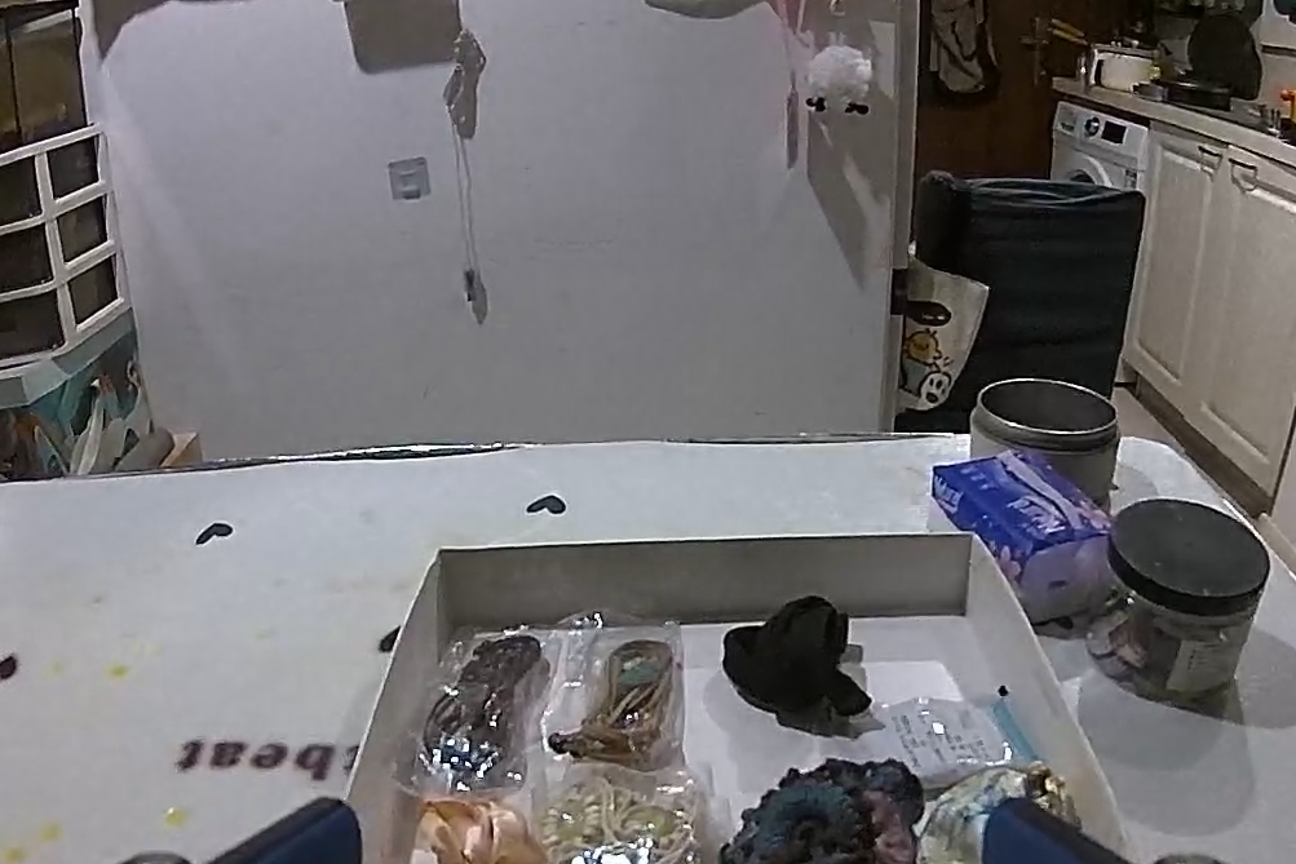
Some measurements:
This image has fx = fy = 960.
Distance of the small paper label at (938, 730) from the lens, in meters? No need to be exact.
about 0.47 meters
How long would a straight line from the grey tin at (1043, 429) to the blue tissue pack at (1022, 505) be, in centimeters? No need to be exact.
about 17 centimeters
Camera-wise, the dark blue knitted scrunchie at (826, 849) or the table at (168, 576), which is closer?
the dark blue knitted scrunchie
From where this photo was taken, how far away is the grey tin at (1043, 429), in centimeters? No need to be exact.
about 70 centimeters
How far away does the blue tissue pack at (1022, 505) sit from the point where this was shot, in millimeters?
about 562 millimeters
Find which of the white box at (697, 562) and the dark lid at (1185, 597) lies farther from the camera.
the white box
